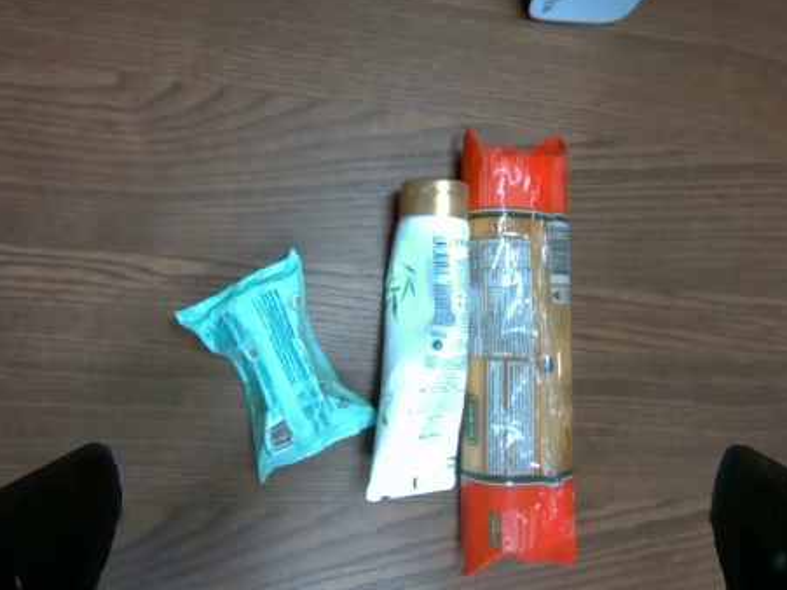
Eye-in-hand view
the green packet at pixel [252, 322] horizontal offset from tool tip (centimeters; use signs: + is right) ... -9.6
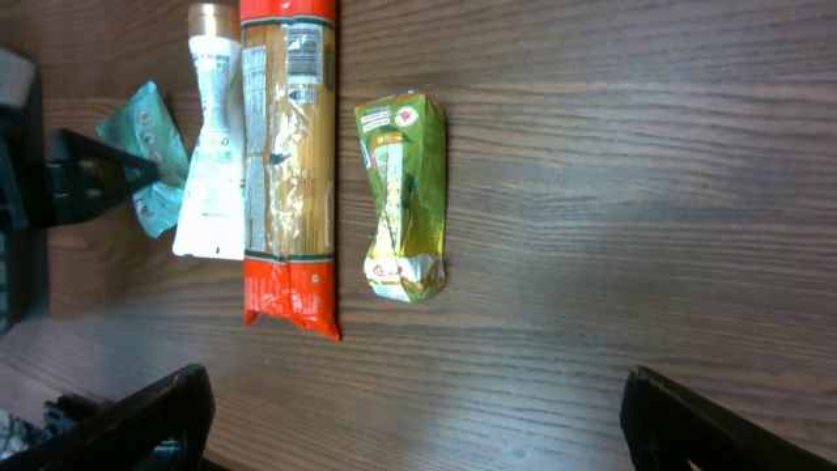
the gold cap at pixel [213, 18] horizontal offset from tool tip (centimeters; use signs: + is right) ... -16.4
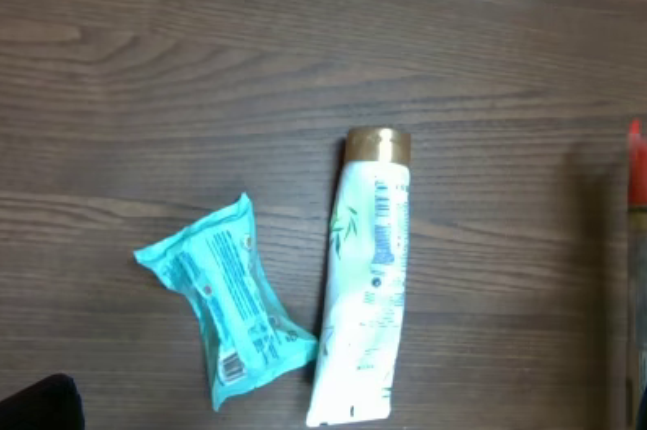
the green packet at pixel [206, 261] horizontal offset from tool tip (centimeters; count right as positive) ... -9.5
